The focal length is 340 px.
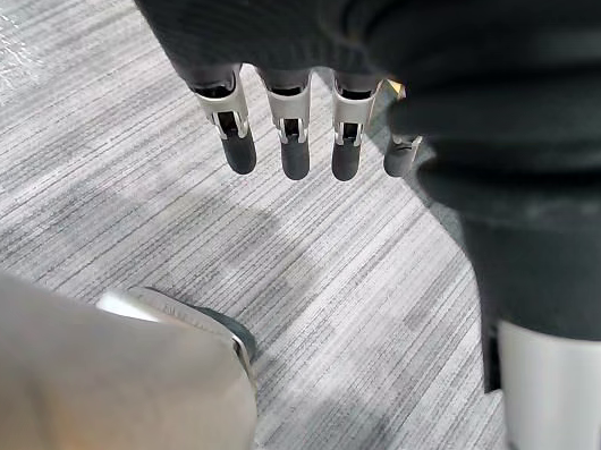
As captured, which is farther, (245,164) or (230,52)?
(245,164)

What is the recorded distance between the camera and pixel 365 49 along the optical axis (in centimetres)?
6.7

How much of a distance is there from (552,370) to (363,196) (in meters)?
0.528

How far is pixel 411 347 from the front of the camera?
0.539 m

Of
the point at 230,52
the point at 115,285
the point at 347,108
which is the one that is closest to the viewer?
the point at 230,52

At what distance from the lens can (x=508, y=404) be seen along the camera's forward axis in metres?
0.069

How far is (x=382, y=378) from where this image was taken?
0.519 meters

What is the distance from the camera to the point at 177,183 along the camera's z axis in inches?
20.43

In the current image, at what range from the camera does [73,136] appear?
50.7 cm

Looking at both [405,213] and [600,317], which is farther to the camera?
[405,213]

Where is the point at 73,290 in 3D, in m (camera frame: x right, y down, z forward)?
(-0.285, 0.084, 0.467)

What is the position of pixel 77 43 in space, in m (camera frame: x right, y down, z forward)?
(-0.322, -0.264, 0.536)

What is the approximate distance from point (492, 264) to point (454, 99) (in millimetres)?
31

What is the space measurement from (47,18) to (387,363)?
28.34 inches

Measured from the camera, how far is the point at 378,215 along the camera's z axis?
1.888ft

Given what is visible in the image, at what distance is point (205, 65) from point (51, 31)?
0.594m

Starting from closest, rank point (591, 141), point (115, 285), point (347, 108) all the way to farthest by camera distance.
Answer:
point (591, 141)
point (347, 108)
point (115, 285)

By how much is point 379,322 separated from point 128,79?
20.83 inches

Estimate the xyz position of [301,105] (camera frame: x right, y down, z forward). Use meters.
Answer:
(0.001, -0.051, 0.149)

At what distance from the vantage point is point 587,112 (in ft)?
0.148

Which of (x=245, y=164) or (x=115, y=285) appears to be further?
(x=115, y=285)

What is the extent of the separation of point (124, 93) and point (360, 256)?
43.1cm

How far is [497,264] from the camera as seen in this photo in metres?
0.060
